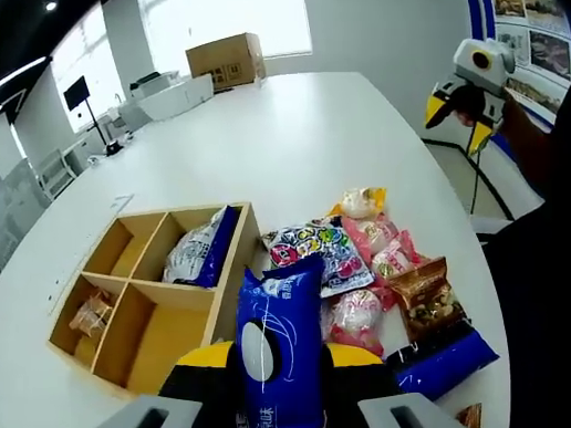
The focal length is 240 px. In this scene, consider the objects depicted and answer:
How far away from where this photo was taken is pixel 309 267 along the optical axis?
11.2 centimetres

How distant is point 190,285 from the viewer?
0.528 feet

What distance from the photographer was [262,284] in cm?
10.6

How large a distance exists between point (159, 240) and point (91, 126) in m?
3.865

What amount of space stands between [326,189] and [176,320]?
24.0 centimetres

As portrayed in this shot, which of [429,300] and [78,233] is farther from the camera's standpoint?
[78,233]

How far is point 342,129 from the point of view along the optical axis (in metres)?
0.475

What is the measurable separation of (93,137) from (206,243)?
3.538 metres

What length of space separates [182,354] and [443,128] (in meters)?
2.625

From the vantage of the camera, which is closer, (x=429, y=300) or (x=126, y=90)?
(x=429, y=300)

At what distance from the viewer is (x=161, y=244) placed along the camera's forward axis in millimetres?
221

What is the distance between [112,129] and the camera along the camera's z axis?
7.692ft

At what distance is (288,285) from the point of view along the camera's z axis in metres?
0.101

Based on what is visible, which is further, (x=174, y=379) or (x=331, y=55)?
(x=331, y=55)

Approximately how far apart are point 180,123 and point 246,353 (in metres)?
0.896

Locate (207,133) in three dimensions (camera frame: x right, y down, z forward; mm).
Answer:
(-212, -228, 592)

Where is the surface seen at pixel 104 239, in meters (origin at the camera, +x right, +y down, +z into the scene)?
(-0.231, 0.027, 0.230)

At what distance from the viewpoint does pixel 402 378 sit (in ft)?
0.313

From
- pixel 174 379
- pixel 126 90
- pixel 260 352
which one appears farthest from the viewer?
pixel 126 90

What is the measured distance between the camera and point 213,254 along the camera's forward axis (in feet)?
0.578

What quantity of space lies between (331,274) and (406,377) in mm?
102

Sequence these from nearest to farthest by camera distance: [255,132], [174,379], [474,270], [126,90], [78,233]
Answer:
[174,379]
[474,270]
[78,233]
[255,132]
[126,90]

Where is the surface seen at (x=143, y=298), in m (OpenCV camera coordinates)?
(-0.135, 0.077, 0.179)
